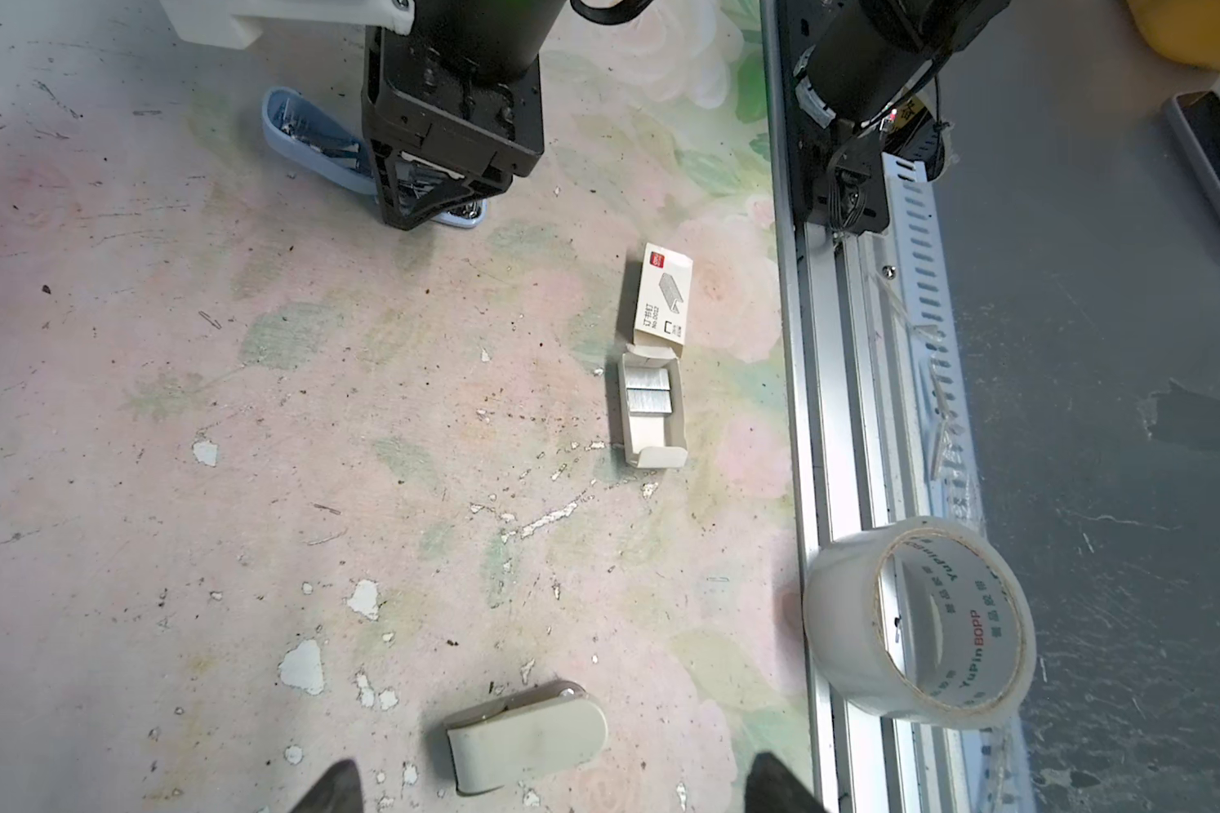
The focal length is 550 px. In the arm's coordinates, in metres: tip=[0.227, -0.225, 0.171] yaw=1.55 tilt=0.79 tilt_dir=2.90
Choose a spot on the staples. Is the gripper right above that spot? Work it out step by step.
Staples: at (651, 410)
Where the gripper would land: (466, 698)
Error right in the image ~ 0.095 m
Error up in the image ~ 0.135 m
Image right, in the arm's axes = (cos(yaw), sin(yaw)) = (cos(1.55), sin(1.55)) = (0.021, 1.000)
Image up, in the arm's axes = (-sin(yaw), cos(yaw)) = (-1.000, 0.021)
Move = error right * image right + error up * image up = 0.095 * (0.021, 1.000) + 0.135 * (-1.000, 0.021) = (-0.133, 0.098) m
Target = tip + move = (0.227, -0.225) + (-0.133, 0.098) = (0.094, -0.127) m
Length of the move = sqrt((-0.133)**2 + 0.098**2) = 0.165 m
Lined up (within 0.02 m)? 0.165 >= 0.02, so no
